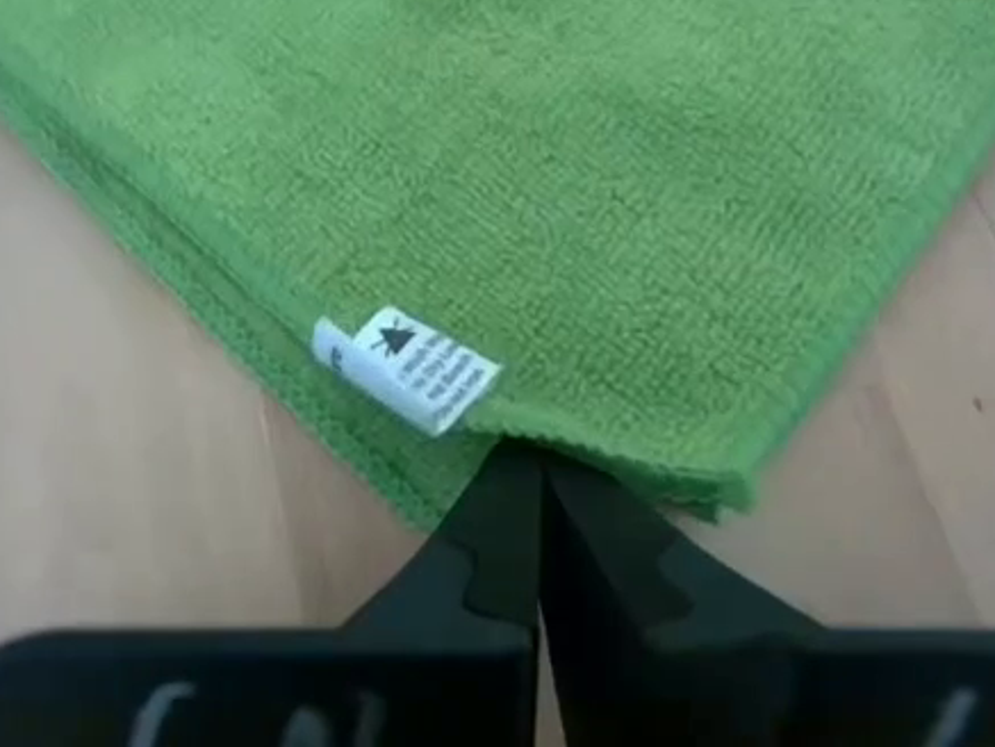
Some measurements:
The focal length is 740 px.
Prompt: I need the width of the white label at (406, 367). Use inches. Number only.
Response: 0.5

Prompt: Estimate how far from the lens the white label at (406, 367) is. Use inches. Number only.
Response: 4.1

